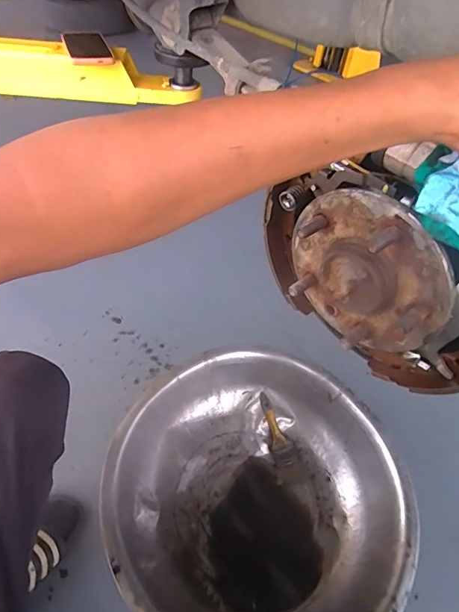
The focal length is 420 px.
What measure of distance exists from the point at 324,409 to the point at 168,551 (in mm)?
392

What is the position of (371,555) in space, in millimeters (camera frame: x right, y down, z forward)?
(235, 416, 741)

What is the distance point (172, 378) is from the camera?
2.699ft

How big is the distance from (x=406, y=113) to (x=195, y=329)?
3.067 feet

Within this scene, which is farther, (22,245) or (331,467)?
(331,467)

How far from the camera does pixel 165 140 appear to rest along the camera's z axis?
20.6 cm

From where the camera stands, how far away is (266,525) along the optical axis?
4.309 ft

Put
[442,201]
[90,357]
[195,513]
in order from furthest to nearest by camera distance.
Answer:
[90,357] → [195,513] → [442,201]

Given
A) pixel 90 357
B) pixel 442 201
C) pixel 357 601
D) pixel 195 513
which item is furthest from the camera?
pixel 90 357

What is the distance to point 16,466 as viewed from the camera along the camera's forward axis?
15.49 inches

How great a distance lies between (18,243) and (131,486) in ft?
2.207

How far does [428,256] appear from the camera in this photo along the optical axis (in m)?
0.309

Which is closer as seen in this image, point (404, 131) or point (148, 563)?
point (404, 131)

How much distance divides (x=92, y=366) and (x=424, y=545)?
0.773m

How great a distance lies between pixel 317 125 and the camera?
209 millimetres

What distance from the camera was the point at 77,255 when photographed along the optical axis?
236 millimetres

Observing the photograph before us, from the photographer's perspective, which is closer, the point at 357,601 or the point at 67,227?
the point at 67,227

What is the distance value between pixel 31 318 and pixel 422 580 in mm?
978

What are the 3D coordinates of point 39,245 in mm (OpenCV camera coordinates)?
(-101, -32, 216)

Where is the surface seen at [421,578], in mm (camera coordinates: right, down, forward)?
(337, 479, 788)

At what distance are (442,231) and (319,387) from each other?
2.045ft

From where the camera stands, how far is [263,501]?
1.362 m

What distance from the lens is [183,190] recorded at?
22.0cm
